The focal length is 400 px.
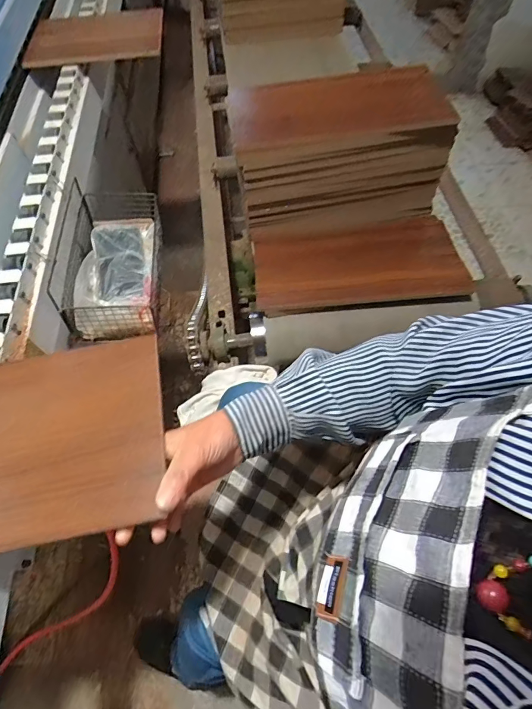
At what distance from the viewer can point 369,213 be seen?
87.6cm

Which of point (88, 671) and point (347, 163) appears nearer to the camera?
point (347, 163)

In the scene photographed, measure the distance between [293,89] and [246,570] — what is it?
0.880 metres

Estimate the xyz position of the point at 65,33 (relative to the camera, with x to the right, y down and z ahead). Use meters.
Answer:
(-0.449, -0.721, 0.904)

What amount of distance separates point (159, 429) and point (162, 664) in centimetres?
100.7

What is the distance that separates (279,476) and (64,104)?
76.4 cm

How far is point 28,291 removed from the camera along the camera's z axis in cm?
54.3

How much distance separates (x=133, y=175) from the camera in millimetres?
1609

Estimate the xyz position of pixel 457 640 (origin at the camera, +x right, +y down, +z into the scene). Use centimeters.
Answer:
(9.8, 14.7, 20.7)

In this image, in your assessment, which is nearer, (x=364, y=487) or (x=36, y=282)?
(x=364, y=487)

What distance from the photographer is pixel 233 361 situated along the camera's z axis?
2.708 feet

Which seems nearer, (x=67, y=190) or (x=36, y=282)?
(x=36, y=282)

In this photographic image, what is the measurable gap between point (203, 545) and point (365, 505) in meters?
0.410

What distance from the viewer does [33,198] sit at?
0.610 m

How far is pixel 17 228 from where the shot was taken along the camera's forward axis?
0.572 meters

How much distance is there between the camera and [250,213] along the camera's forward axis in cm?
81.0

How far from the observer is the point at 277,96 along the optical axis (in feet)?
2.719

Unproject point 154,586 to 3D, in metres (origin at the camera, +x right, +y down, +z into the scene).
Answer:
(-0.328, 0.680, 1.184)

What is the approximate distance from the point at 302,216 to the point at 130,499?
2.200 feet

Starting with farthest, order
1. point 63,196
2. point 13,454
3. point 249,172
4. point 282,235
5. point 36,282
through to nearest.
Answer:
point 282,235, point 249,172, point 63,196, point 36,282, point 13,454

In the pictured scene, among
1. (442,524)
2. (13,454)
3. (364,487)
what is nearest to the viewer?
(442,524)

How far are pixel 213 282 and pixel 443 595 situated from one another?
79.0 cm

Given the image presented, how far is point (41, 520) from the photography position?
0.352m
